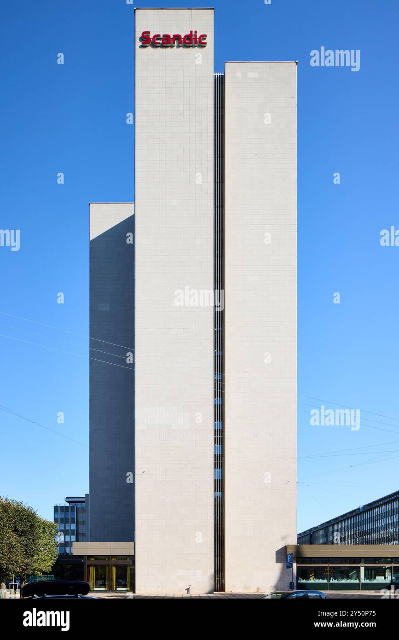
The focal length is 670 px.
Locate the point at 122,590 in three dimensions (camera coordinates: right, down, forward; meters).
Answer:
(-7.58, 26.46, 65.81)

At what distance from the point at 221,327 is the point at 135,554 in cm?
2414

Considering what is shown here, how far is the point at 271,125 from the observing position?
7331 centimetres

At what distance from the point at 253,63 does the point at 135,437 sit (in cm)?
4251

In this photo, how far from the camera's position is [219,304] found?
2778 inches

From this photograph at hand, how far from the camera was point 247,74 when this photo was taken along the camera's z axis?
7381cm

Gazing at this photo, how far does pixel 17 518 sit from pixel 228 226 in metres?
41.2

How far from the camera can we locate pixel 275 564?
6675 cm

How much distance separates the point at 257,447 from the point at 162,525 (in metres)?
12.3

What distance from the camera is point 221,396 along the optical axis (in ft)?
229

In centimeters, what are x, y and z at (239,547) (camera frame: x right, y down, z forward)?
(396, 2276, 6712)

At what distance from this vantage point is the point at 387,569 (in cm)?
6506

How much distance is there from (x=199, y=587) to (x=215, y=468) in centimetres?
1145

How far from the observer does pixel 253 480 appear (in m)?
68.6

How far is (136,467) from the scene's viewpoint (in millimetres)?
67375

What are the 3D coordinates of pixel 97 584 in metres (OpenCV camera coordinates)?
(-10.00, 25.99, 66.00)

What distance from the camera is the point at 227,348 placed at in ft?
231

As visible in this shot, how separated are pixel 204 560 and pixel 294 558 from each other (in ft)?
29.3
